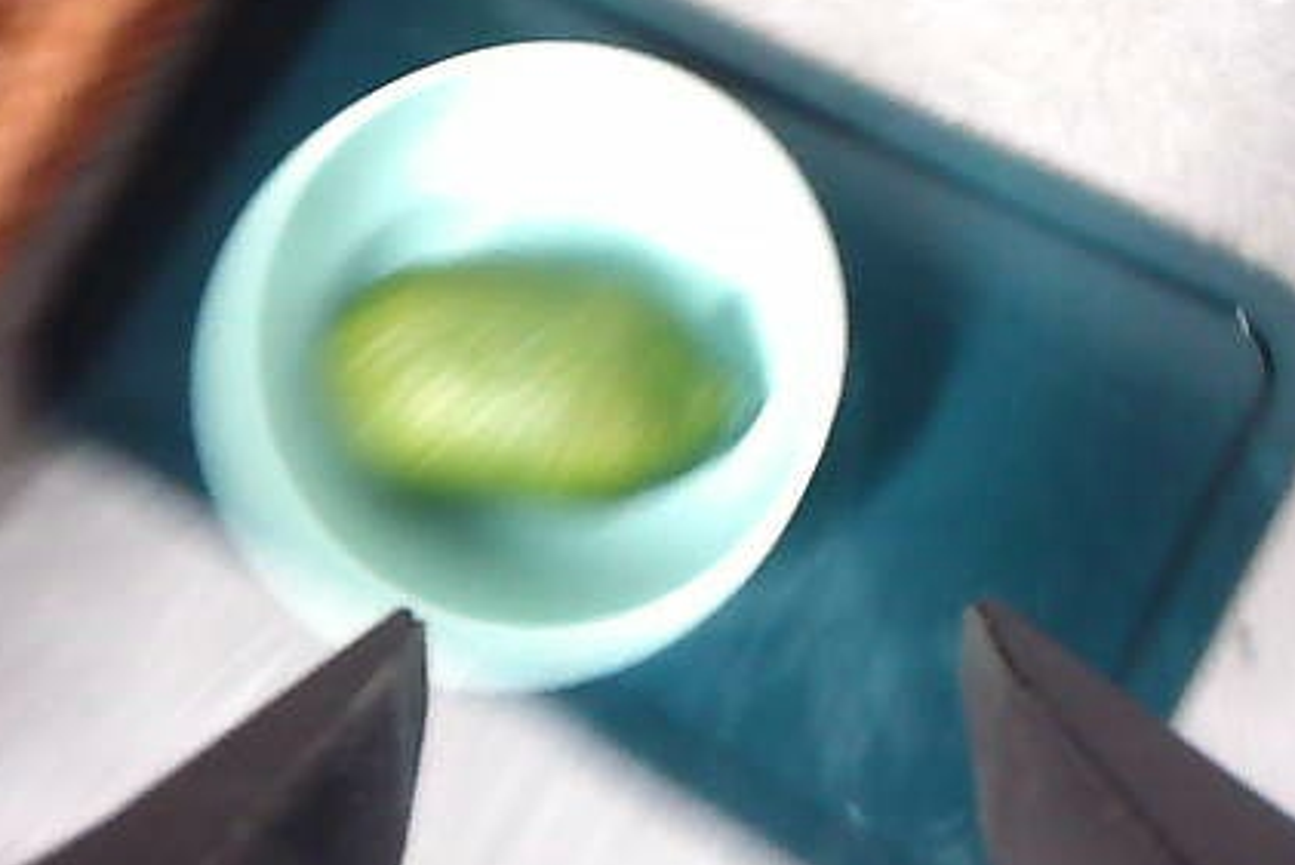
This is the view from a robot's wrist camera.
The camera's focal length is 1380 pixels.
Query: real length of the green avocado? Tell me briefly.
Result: Estimated 87 mm.
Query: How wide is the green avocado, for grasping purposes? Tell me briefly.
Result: I'd say 47 mm.
